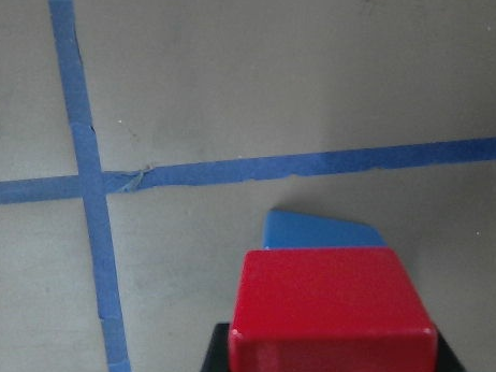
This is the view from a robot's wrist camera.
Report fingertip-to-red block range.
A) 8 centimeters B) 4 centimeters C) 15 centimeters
B) 4 centimeters

